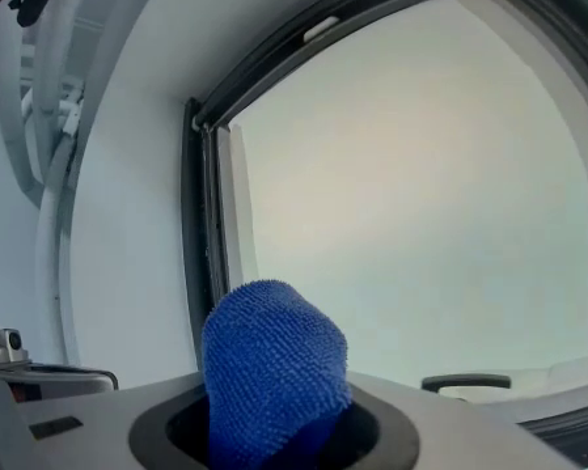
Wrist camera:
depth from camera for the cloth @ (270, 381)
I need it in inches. 2.0 inches
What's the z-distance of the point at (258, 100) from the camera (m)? 0.519 meters
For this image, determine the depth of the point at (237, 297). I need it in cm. 7.2 centimeters
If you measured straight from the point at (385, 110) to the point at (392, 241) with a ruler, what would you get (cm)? 23.4 centimeters
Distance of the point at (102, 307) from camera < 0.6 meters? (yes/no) yes
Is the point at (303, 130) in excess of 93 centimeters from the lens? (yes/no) no
